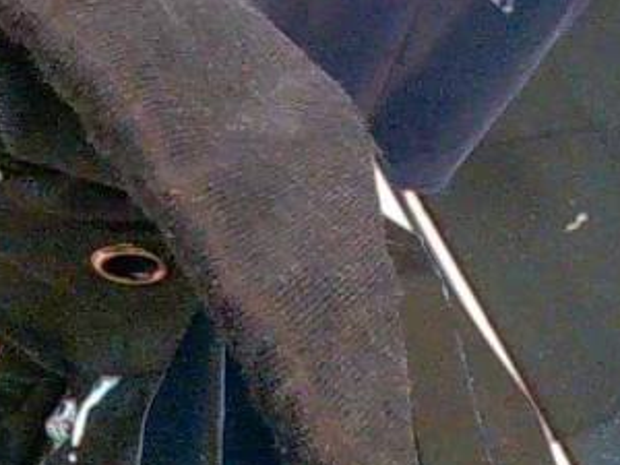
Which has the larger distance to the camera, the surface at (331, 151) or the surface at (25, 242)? surface at (25, 242)
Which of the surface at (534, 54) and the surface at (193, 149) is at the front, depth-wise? surface at (193, 149)
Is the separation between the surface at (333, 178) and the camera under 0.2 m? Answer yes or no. yes
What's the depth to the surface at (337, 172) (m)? 0.079
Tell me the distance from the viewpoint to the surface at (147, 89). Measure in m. 0.074
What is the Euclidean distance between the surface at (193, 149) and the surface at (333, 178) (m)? 0.014
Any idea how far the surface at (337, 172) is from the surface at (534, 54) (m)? 0.637
